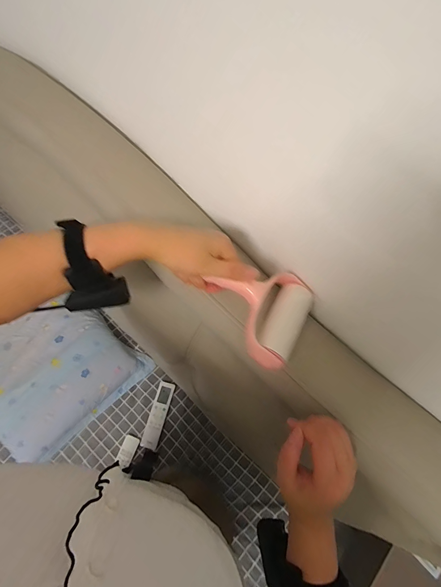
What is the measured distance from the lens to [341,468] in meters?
0.330

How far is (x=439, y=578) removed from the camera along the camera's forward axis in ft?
2.296

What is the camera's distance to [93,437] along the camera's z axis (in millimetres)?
967

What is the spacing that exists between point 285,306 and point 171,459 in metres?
0.776

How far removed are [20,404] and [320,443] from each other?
906 mm

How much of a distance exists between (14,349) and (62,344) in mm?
168

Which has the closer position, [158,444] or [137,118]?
[158,444]

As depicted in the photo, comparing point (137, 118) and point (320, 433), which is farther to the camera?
point (137, 118)

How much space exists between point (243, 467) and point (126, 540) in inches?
31.47

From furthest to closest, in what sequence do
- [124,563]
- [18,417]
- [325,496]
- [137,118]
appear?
[137,118] → [18,417] → [325,496] → [124,563]

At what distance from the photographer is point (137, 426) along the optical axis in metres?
0.986

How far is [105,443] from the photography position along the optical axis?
962mm

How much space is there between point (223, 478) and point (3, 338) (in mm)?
820

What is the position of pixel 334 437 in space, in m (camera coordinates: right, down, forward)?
(0.121, 0.153, 0.341)

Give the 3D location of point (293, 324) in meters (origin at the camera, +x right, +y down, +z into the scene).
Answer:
(0.090, 0.038, 0.395)

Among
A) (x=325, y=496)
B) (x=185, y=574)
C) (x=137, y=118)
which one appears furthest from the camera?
(x=137, y=118)

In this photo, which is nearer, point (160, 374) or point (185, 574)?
point (185, 574)

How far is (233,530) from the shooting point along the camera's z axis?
35.65 inches

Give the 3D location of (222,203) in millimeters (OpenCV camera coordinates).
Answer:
(10, -352, 1254)

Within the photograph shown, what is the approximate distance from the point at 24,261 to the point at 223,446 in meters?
0.858

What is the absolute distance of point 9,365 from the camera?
1014 millimetres

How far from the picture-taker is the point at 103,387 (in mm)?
979

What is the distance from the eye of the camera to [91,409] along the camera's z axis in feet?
3.193
